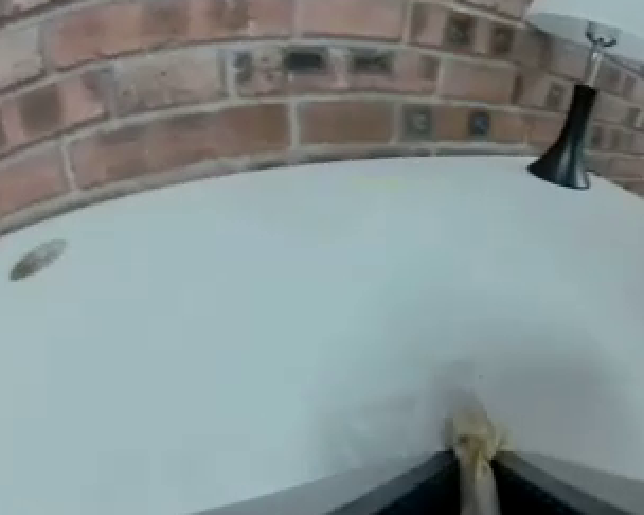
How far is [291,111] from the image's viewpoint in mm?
361

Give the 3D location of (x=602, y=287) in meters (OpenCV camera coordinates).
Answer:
(0.195, 0.018, 0.167)

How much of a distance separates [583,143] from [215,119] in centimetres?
45.2

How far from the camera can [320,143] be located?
0.387 metres

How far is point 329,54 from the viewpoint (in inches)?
13.20

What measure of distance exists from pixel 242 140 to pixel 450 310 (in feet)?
0.977

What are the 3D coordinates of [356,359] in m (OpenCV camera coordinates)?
(0.015, 0.048, 0.150)

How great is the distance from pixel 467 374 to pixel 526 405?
0.032m

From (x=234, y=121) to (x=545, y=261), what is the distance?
33.5 cm

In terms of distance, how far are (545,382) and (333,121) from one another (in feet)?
1.151

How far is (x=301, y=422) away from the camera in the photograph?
12.7cm

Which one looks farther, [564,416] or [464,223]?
[464,223]

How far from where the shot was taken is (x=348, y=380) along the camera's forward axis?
14.1cm

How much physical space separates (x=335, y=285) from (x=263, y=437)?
0.323 ft

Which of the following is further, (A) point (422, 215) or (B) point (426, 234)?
(A) point (422, 215)

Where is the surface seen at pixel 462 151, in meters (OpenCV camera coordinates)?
(0.194, -0.162, 0.431)

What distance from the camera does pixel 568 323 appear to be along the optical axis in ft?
0.477

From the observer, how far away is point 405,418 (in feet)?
0.393

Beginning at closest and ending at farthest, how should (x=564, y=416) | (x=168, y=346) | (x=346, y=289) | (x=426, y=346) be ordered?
1. (x=564, y=416)
2. (x=426, y=346)
3. (x=168, y=346)
4. (x=346, y=289)

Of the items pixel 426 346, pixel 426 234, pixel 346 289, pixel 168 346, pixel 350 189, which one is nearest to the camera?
pixel 426 346

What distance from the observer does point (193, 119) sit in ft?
1.125

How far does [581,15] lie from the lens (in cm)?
21.0
